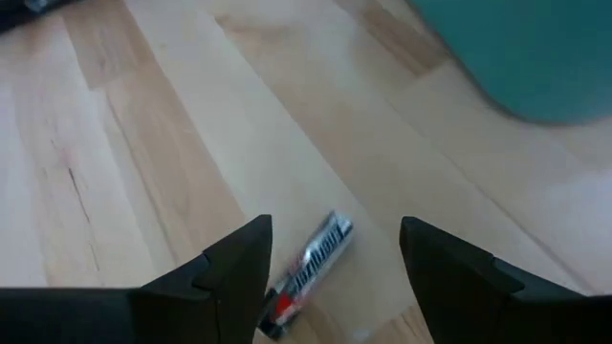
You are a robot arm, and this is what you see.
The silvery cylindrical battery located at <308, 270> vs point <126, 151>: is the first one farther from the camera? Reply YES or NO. NO
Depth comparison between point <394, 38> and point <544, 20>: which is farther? point <394, 38>
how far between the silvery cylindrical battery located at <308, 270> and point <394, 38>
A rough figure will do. 12 cm
